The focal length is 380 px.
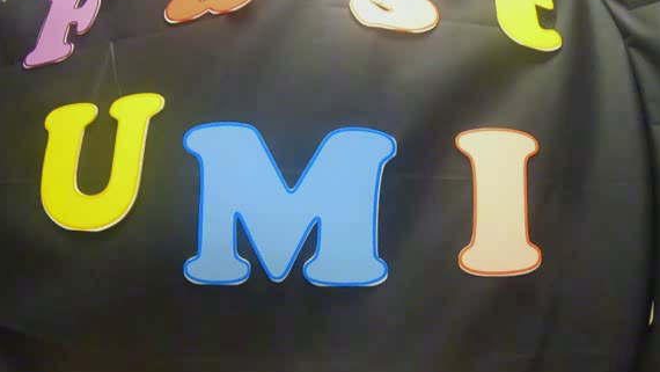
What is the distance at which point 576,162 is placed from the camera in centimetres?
62.5

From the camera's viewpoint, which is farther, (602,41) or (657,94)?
(602,41)

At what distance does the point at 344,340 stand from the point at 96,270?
47.6 centimetres

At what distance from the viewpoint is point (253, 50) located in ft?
2.070

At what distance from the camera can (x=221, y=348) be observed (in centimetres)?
55.9

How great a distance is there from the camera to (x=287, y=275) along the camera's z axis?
22.64 inches

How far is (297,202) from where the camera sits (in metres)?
0.589

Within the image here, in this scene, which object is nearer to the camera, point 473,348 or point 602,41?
point 473,348

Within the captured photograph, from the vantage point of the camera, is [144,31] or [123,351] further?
[144,31]

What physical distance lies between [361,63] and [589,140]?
1.624 ft

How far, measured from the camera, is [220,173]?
0.593 meters

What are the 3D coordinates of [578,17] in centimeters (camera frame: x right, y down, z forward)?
(59.2, -51.4, 68.4)

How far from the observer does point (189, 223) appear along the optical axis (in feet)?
1.923

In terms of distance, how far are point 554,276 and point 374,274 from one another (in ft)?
1.167

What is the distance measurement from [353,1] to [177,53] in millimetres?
351

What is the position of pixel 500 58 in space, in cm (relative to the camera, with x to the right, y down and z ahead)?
(32.9, -30.3, 64.8)

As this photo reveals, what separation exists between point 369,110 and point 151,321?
0.566 metres

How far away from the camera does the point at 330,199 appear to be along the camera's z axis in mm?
592

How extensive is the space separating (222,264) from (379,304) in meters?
0.268

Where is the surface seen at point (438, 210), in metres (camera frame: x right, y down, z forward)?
(0.181, 0.044, 0.600)

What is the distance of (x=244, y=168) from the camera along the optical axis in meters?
0.595
